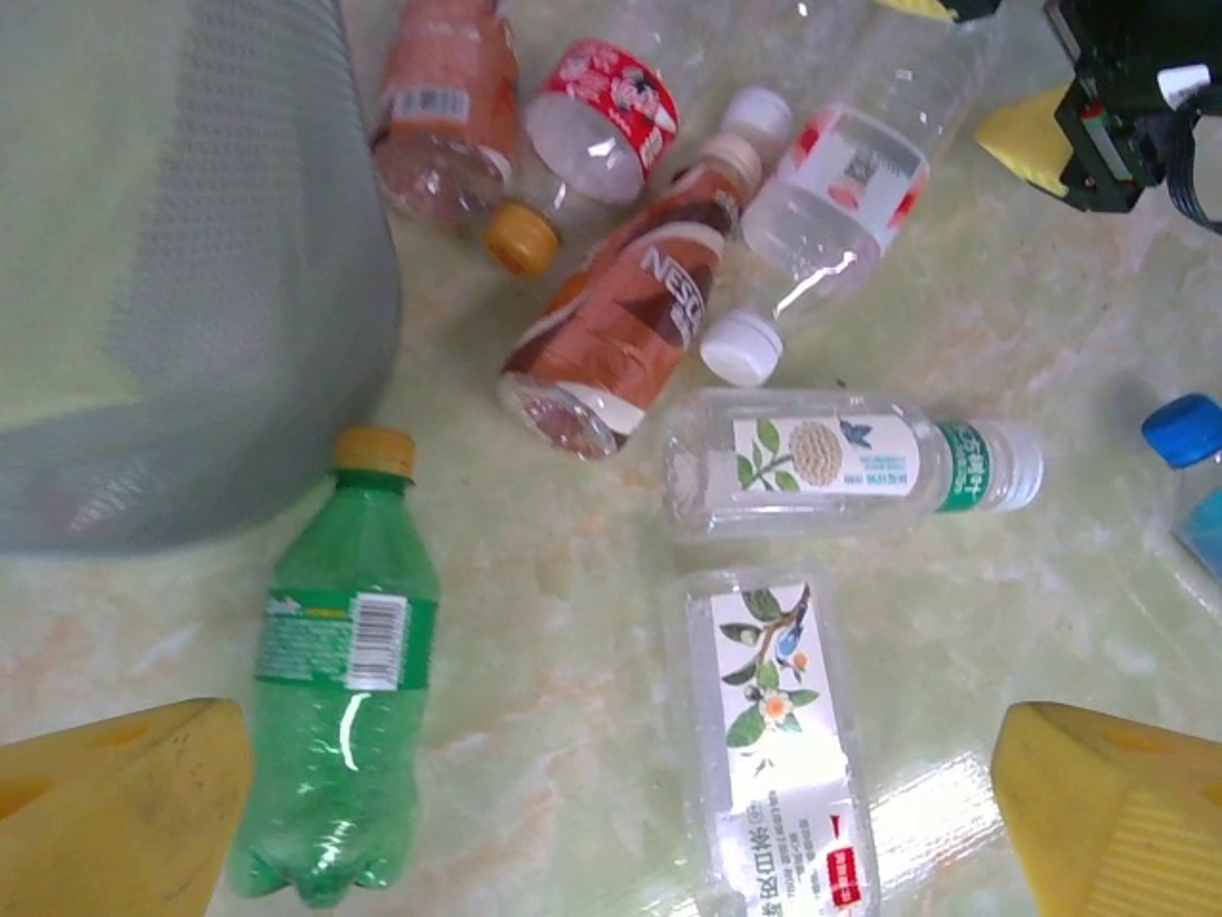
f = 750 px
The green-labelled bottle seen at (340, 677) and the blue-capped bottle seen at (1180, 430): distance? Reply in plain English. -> Just about 36.6 cm.
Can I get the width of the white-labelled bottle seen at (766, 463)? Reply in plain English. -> 5.3 cm or so.
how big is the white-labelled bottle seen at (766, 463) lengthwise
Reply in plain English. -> My estimate is 16.4 cm.
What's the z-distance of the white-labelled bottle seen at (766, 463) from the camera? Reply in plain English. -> Roughly 27.4 cm.
